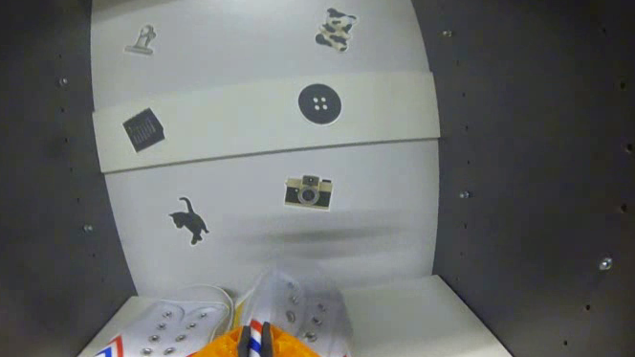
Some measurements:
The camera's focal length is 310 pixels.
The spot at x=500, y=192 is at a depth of 21.5 centimetres.
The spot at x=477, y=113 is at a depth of 23.1 centimetres.
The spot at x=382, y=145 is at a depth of 30.4 centimetres.
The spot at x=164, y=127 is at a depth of 27.6 centimetres.
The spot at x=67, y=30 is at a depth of 20.4 centimetres.
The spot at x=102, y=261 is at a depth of 24.5 centimetres.
